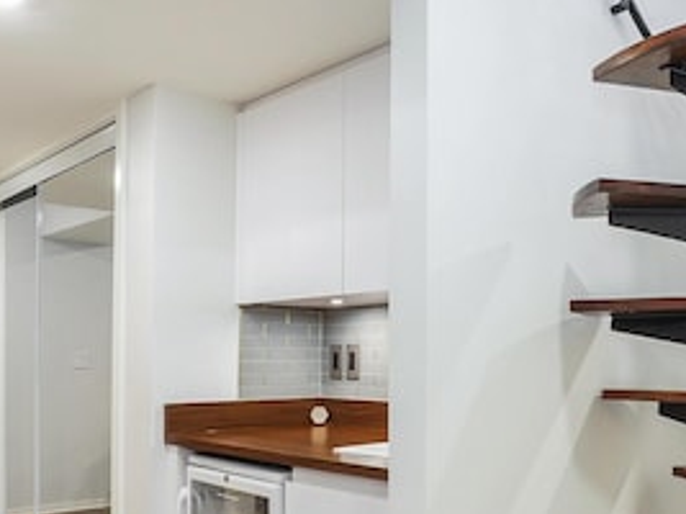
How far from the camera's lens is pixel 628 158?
7.40 ft

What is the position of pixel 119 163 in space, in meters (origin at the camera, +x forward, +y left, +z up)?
(3.19, 0.79, 0.33)

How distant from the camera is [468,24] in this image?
1893mm

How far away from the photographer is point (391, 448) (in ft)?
5.81

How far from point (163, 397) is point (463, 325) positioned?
57.2 inches

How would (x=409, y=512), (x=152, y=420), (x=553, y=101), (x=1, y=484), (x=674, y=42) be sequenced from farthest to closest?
(x=1, y=484) → (x=152, y=420) → (x=553, y=101) → (x=409, y=512) → (x=674, y=42)

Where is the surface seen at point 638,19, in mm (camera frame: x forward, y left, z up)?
(2114, -797, 635)

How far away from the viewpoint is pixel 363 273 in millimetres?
2571

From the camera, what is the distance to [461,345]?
1.77 m

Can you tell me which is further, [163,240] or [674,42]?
[163,240]

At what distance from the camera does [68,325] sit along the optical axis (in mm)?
3714

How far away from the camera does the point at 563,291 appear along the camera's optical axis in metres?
2.02

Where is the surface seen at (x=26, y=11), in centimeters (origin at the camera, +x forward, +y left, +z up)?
(250, 84, 66)

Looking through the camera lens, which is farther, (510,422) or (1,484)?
(1,484)

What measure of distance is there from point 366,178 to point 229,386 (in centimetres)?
101

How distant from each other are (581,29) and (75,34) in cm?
148

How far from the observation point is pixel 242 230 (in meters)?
3.12

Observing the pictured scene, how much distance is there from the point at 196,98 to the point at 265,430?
123 cm

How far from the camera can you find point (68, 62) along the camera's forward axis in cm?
286

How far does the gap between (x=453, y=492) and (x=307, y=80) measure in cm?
165

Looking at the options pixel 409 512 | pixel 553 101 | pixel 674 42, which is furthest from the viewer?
pixel 553 101

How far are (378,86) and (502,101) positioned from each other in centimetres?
70

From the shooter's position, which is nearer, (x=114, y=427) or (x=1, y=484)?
(x=114, y=427)
